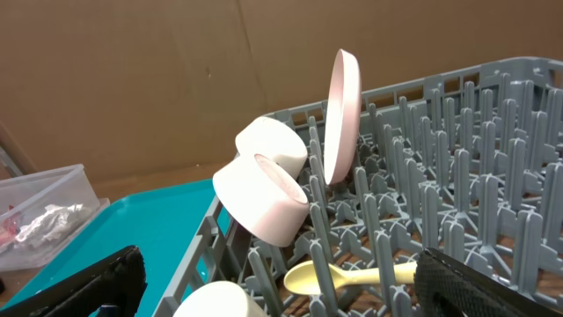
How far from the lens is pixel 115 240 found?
1.600 feet

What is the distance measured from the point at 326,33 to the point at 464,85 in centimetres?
26.2

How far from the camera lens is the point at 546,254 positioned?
0.237 m

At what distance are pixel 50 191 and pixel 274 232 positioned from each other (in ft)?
1.538

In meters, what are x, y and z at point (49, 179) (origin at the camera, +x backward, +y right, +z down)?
(-0.614, -0.498, 0.048)

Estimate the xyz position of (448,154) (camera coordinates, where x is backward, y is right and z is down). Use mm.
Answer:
(-351, 210, -3)

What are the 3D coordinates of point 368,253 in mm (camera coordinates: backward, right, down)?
(-305, 96, 103)

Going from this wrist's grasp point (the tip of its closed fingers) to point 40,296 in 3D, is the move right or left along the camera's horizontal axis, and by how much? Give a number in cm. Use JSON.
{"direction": "left", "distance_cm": 5.2}

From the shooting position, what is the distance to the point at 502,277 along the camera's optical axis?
0.244 m

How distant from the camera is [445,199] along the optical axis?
1.169 feet

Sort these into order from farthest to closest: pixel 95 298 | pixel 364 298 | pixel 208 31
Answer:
pixel 208 31 → pixel 364 298 → pixel 95 298

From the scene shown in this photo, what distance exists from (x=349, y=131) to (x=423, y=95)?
29.2 centimetres

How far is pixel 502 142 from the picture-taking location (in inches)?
15.48

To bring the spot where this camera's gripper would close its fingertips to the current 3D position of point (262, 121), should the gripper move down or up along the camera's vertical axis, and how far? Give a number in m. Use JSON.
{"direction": "up", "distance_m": 0.089}

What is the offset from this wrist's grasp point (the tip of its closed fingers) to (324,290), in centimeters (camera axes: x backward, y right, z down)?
(-15.2, 3.9, 8.0)

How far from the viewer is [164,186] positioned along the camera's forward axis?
2.131ft

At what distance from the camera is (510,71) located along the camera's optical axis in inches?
18.98

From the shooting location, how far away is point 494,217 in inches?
10.17

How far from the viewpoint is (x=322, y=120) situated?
56.3 centimetres

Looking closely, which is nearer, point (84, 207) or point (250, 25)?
point (250, 25)

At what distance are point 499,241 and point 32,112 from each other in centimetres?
98.2

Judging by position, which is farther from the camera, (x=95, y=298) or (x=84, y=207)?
(x=84, y=207)

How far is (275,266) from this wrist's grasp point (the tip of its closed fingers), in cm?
23.0

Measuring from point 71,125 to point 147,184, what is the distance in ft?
0.853

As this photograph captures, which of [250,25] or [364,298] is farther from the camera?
[250,25]

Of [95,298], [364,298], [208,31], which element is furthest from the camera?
[208,31]

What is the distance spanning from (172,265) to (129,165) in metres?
0.455
